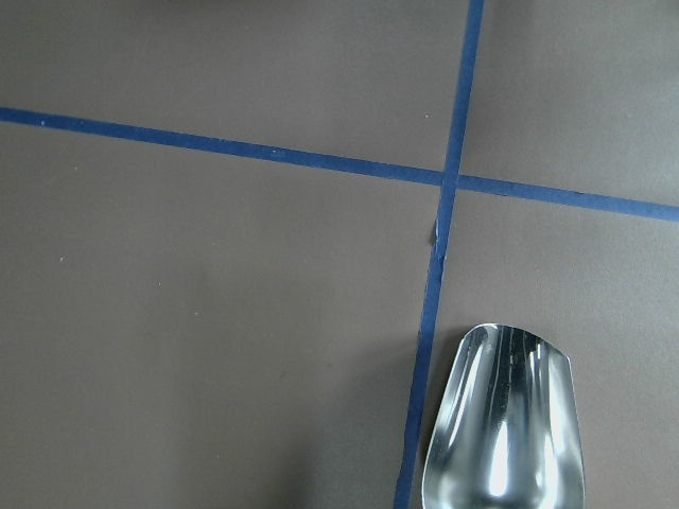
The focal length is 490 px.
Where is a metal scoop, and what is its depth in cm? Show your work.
Pixel: (505, 451)
Endpoints: (438, 416), (576, 416)
Size in the image = 576 − 438 = 138 px
Real size ≈ 8.8 cm
Distance = focal length × real size ÷ size in the image = 490 × 8.8 ÷ 138 = 31.2 cm
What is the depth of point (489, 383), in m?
0.317
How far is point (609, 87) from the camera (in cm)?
33.8
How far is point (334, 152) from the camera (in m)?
0.339
